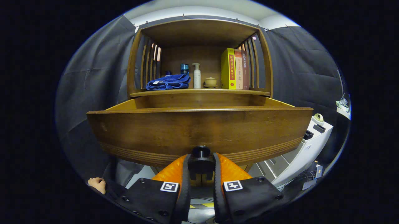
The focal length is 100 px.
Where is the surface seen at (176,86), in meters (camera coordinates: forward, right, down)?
(0.410, -0.109, -0.148)

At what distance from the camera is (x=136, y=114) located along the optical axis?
0.423 ft

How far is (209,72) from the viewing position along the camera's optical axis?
611 mm

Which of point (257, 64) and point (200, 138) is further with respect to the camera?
point (257, 64)

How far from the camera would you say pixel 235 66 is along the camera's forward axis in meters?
0.453

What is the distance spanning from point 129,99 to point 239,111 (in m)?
0.386

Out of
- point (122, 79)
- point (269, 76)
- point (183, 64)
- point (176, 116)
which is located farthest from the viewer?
point (122, 79)

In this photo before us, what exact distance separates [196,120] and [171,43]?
26.33 inches

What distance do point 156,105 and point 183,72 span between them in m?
0.299

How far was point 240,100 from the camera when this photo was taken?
0.441 metres

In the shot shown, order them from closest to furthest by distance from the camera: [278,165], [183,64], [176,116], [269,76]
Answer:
[176,116]
[269,76]
[278,165]
[183,64]

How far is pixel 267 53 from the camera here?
26.1 centimetres

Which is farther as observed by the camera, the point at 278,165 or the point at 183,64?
the point at 183,64

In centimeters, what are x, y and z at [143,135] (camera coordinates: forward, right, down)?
(13.9, -9.3, 3.5)

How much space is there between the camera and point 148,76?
1.420ft

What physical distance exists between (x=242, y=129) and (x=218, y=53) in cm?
66.9

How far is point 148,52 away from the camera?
368 mm

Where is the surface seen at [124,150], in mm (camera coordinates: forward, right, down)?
(146, -154, 80)

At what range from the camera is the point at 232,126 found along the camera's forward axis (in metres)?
0.142

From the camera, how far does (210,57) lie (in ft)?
1.900

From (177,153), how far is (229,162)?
0.274ft

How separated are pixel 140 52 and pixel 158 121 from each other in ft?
3.845

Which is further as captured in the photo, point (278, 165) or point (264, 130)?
point (278, 165)
